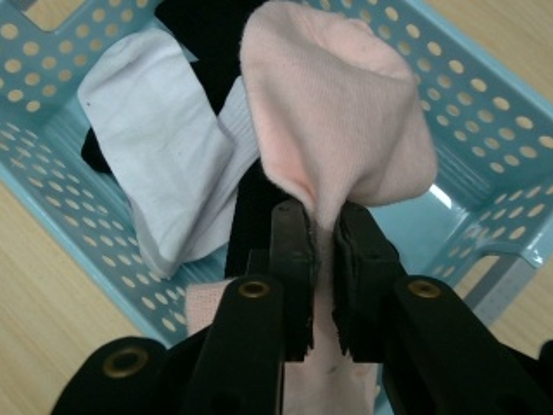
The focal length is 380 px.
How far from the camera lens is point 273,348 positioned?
0.185ft

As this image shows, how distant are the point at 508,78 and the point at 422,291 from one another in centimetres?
16.0

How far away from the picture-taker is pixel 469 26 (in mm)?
271

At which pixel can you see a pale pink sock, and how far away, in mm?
(337,121), 96 mm

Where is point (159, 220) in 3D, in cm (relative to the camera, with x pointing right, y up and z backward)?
(-7.1, -0.8, -23.0)

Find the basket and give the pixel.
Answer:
[515, 163]

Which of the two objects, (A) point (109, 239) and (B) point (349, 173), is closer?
(B) point (349, 173)

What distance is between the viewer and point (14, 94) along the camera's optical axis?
0.24m

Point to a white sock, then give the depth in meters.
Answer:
(168,173), 0.238 meters

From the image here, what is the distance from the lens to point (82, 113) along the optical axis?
27.7 cm

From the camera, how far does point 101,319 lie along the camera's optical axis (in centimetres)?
25.8

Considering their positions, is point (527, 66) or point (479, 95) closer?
point (479, 95)

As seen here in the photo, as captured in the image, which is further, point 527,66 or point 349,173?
point 527,66

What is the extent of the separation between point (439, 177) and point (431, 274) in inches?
2.67

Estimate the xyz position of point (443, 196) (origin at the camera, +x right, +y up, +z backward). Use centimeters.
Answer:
(11.3, 0.8, -25.2)

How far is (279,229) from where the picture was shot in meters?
0.09

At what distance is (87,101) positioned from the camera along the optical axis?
0.878 feet

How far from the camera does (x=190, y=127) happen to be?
0.24 metres

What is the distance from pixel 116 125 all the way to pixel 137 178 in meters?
0.05

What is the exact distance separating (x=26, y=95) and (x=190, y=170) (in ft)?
0.41
